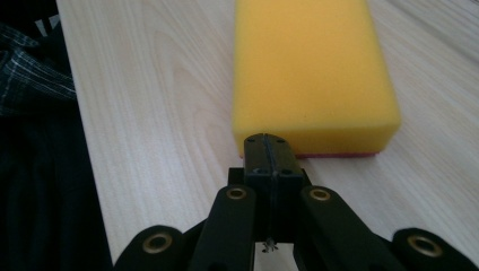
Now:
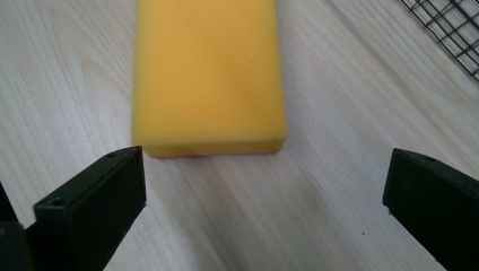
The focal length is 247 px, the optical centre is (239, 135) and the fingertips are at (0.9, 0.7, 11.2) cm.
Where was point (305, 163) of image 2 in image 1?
[403, 171]
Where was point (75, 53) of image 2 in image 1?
[169, 63]
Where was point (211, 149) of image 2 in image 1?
[312, 144]
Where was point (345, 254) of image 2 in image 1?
out of view
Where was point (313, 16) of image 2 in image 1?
[397, 29]
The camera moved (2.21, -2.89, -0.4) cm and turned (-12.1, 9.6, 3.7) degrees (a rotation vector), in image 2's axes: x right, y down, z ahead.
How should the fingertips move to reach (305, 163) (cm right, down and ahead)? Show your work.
Match in image 1: (403, 171)
Lens distortion: small
Corrected for the turn = (403, 171) rotated by (12.1, -9.6, -3.7) degrees = (349, 109)
Parallax in y = 109 - 163 = -54 px
Pixels from centre = 109 - 135 = -26 px
Depth = (focal length * move down - pixels from centre * move ahead) / parallax = (247 * (-2.89) - (-26) * (-0.4)) / (-54) = (-713.83 - 10.4) / (-54) = -724.23 / (-54) = 13.4 cm
Right of the camera = (x - centre x) * depth / focal length = (305 - 239) * 13.4 / 247 = 3.6 cm
Down from the camera = (y - centre y) * depth / focal length = (163 - 135) * 13.4 / 247 = 1.5 cm
Offset = (right, down, depth) - fingertips = (3.6, 1.5, 13.4) - (0.9, 0.7, 11.2) = (2.7, 0.8, 2.2) cm
Between the fingers? no
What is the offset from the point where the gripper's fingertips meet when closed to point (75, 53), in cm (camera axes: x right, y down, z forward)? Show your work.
Match in image 1: (169, 63)
Lens distortion: small
Corrected for the turn = (169, 63) rotated by (12.1, -9.6, -3.7) degrees = (105, 1)
Parallax in y = 1 - 53 = -52 px
Pixels from centre = 1 - 135 = -134 px
Depth = (focal length * move down - pixels from centre * move ahead) / parallax = (247 * (-2.89) - (-134) * (-0.4)) / (-52) = (-713.83 - 53.6) / (-52) = -767.43 / (-52) = 14.8 cm
Right of the camera ~ -10.0 cm
Down from the camera ~ -5.0 cm
Offset = (right, down, depth) - fingertips = (-10.0, -5.0, 14.8) - (0.9, 0.7, 11.2) = (-10.9, -5.7, 3.6) cm
Between the fingers? no
